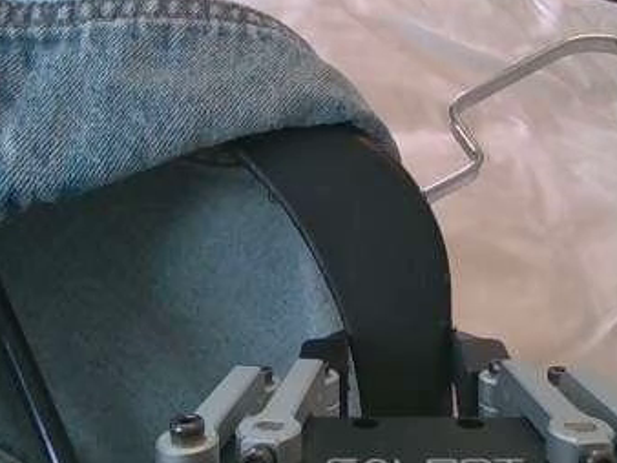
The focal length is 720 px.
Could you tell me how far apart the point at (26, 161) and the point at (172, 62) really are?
It's about 0.048 m.
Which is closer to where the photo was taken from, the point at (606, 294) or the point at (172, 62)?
The point at (172, 62), by the look of it.
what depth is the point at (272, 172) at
I'd say 0.214 m.
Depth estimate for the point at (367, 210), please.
Roughly 0.214 m from the viewpoint.
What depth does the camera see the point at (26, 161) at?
Around 0.201 m.
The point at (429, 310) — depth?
The point at (429, 310) sits about 0.212 m away.
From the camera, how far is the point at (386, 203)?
It's 0.215 m away.
